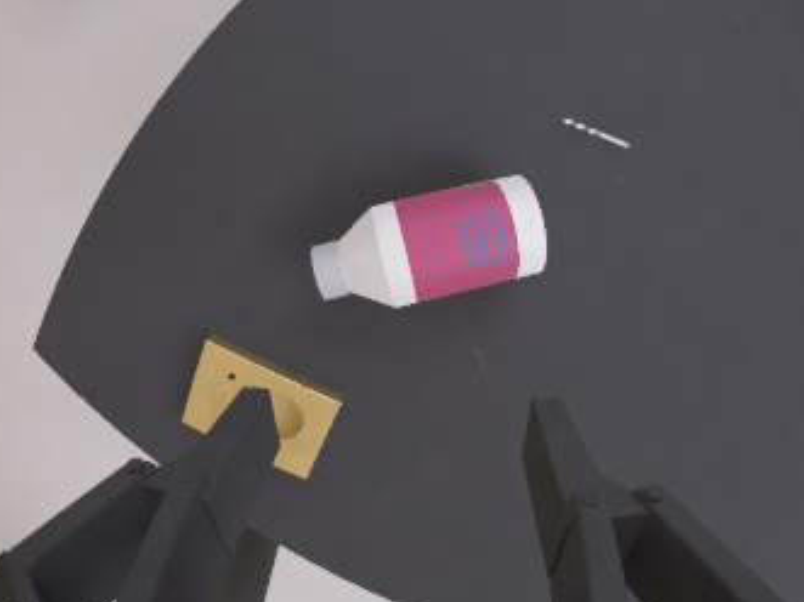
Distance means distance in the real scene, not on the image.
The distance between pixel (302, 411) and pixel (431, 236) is 142 millimeters.
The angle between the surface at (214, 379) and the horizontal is 0 deg.
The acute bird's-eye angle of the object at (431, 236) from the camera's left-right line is 14 deg.
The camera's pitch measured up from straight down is 12 deg.
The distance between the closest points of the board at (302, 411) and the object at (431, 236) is 63 millimeters.
